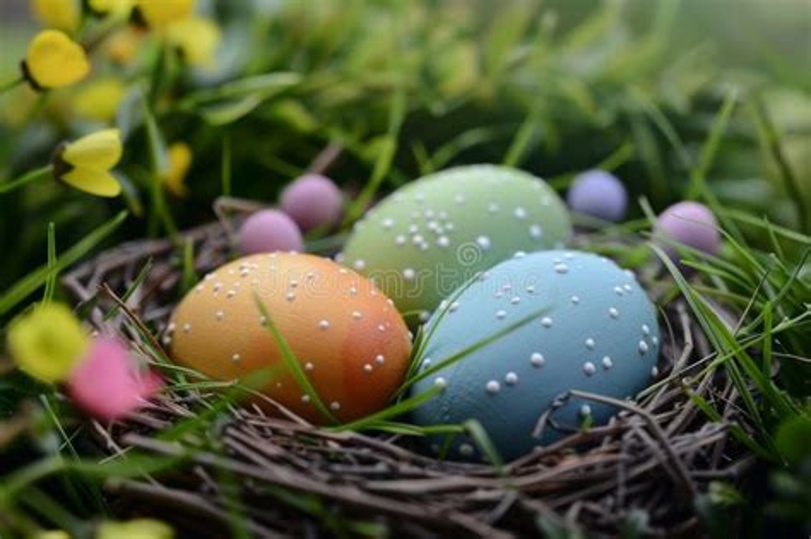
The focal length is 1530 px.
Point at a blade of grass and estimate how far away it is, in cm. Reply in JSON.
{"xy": [382, 156], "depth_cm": 43.0}
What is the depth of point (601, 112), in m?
0.478
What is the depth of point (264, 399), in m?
0.337
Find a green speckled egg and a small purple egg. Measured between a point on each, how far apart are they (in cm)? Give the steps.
Green speckled egg: pixel (454, 231), depth ≈ 37.7 cm
Small purple egg: pixel (269, 233), depth ≈ 39.6 cm
Offset across the image ≈ 4.7 cm
Depth offset = 39.6 - 37.7 = 1.9 cm
Straight-line distance = √(offset across the image² + depth offset²) = √(4.7² + 1.9²) = 5.1 cm
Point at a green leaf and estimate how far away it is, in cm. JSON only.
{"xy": [293, 363], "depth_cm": 32.5}
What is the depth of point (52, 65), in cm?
35.3
